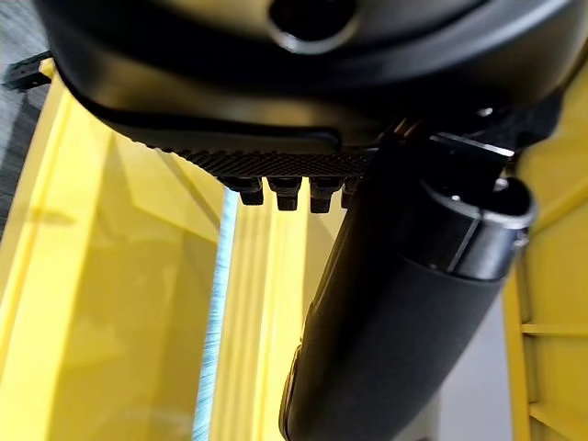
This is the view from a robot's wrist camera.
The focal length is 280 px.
Input: What's the distance to the point at (162, 375) from the camera position (m)? Format: JSON
Output: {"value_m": 0.636}
Input: depth of the point at (266, 343)
Answer in m. Format: JSON
Output: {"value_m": 0.272}
Input: Roughly how far is the point at (266, 343) from the point at (537, 405) in the actual scene (m)? Format: JSON
Output: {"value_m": 0.522}
Input: In terms of distance from the camera, by what margin does the point at (167, 216) exceed the point at (537, 405) (m)? Format: JSON
Output: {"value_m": 0.159}
Input: Let me check the distance from the point at (82, 295) to the point at (66, 126). Answer in m. Format: JSON
Output: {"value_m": 0.278}
Input: What's the distance to the point at (82, 295) from the camera position (m)? Format: JSON
Output: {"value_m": 0.464}
Input: Is the camera more than 0.33 m away from the point at (93, 363)? Format: JSON
Output: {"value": true}
